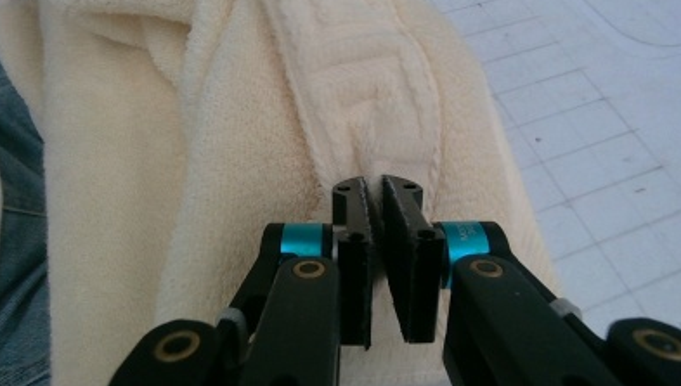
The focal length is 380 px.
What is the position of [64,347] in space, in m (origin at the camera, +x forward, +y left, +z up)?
(0.128, 0.096, -0.054)

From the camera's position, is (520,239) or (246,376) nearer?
(246,376)

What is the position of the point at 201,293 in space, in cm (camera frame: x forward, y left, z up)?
(10.9, 4.1, -2.9)

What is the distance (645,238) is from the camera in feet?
0.48

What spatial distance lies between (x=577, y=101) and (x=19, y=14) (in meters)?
0.35

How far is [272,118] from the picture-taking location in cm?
12.8

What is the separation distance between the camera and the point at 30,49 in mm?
249

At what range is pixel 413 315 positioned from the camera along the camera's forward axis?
3.23 inches

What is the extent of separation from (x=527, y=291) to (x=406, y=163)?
0.07 metres

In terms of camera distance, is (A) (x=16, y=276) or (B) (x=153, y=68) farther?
(A) (x=16, y=276)

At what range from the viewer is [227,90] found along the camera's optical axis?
13.1 cm

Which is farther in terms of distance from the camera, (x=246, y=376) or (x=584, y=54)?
(x=584, y=54)

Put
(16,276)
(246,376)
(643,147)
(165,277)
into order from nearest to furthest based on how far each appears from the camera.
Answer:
(246,376)
(165,277)
(643,147)
(16,276)

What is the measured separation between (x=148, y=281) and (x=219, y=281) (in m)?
0.05

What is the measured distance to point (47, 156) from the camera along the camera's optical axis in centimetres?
16.4

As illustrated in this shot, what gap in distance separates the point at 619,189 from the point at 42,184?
1.096ft

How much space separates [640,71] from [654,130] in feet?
0.12

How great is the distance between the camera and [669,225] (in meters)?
0.15

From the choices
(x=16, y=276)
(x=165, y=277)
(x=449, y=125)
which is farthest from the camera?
(x=16, y=276)

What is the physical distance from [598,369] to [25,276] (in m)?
0.29

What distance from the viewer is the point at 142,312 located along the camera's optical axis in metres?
0.13

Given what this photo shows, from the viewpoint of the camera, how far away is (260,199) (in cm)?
12.2

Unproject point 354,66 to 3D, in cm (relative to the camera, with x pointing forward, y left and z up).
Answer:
(13.4, -0.5, 4.5)
